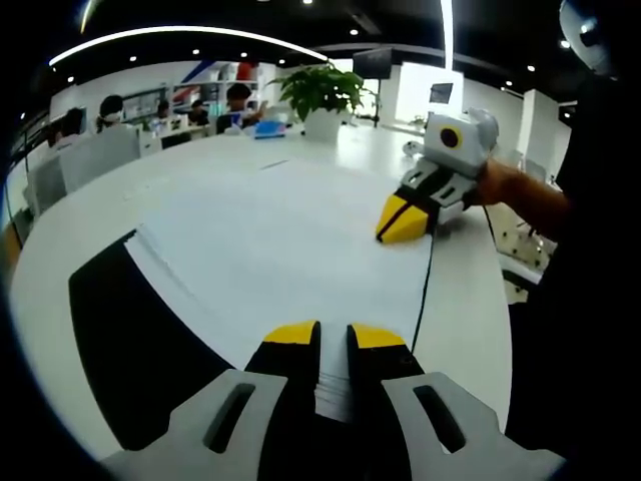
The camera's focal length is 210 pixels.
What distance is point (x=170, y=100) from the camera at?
2839 millimetres
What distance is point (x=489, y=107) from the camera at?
3228 millimetres
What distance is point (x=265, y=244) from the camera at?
187 millimetres
